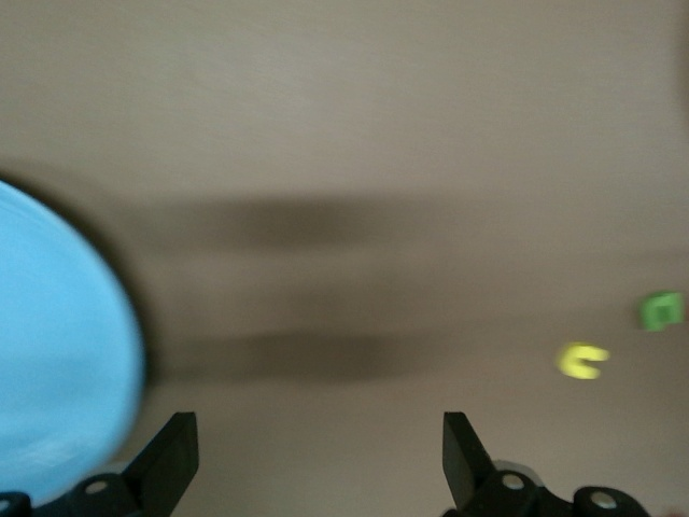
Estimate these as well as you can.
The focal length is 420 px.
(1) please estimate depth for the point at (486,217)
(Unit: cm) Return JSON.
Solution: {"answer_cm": 25.3}
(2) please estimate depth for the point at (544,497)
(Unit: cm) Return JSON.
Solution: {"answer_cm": 10.1}
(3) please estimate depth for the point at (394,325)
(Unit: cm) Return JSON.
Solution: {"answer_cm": 26.3}
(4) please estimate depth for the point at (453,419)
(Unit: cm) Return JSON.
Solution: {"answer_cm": 14.0}
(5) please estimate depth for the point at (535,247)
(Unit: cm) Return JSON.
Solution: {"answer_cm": 26.3}
